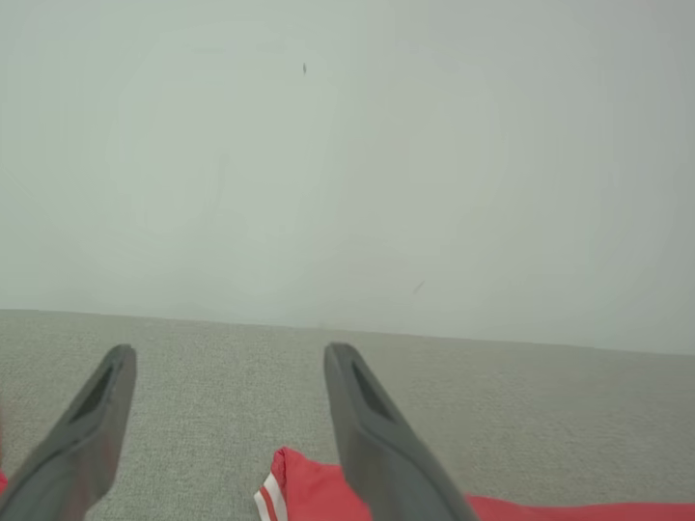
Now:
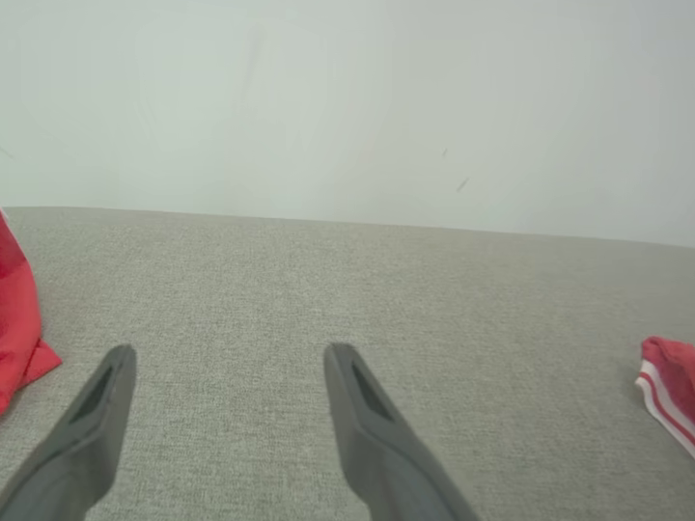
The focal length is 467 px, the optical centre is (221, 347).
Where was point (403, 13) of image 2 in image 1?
[353, 144]
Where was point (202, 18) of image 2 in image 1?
[173, 143]
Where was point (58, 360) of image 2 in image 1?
hidden
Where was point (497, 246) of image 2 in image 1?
[443, 359]
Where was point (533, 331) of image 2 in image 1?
[470, 455]
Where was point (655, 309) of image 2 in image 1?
[587, 427]
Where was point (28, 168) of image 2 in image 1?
[6, 267]
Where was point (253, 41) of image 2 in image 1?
[220, 163]
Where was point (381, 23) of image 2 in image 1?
[335, 151]
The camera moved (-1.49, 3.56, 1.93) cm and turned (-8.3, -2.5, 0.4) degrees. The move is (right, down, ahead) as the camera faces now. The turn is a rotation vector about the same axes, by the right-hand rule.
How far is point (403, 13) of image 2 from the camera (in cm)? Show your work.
Match in image 1: (353, 144)
Lens distortion: too large to triangulate
Estimated depth: about 47.1 cm
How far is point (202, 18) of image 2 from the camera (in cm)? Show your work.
Match in image 1: (173, 143)
Lens distortion: too large to triangulate
Estimated depth: about 48.5 cm
